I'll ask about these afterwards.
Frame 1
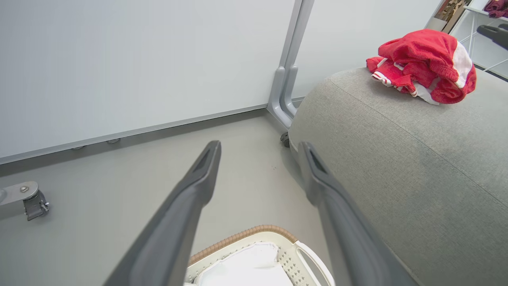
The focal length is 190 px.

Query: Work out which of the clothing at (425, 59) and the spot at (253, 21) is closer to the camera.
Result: the clothing at (425, 59)
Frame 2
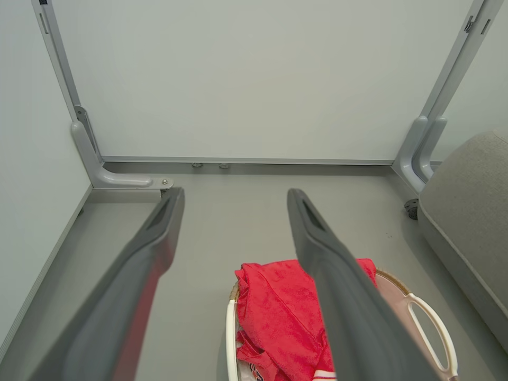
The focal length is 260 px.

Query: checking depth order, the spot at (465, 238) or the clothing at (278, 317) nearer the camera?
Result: the clothing at (278, 317)
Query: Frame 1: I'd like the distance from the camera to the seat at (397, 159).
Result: roughly 37.5 centimeters
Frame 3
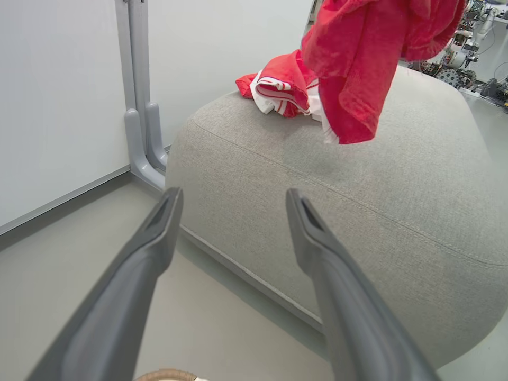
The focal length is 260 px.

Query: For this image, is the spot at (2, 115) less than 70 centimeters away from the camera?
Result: yes
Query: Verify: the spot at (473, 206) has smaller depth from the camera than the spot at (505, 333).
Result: yes
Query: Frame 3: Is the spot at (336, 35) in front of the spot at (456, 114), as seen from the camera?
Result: yes
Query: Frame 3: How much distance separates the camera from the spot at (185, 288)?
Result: roughly 56.8 centimeters
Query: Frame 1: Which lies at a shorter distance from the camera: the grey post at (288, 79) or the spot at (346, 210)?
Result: the spot at (346, 210)
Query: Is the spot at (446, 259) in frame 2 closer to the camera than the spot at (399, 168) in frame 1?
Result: no
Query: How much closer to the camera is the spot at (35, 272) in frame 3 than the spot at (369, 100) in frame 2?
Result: 28.6 centimeters
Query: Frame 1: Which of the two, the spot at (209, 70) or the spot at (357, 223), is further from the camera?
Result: the spot at (209, 70)
